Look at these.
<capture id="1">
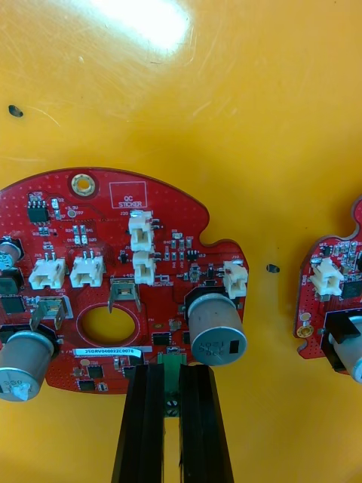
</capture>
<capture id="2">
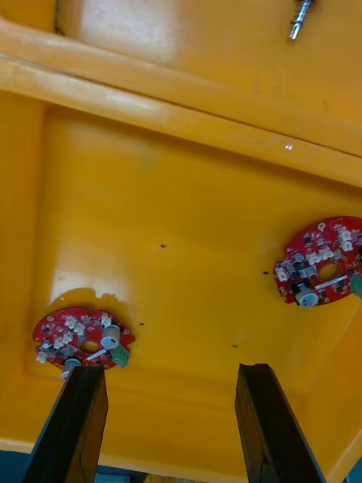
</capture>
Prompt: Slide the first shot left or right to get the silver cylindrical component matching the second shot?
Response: left

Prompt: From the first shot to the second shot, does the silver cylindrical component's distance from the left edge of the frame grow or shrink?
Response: shrink

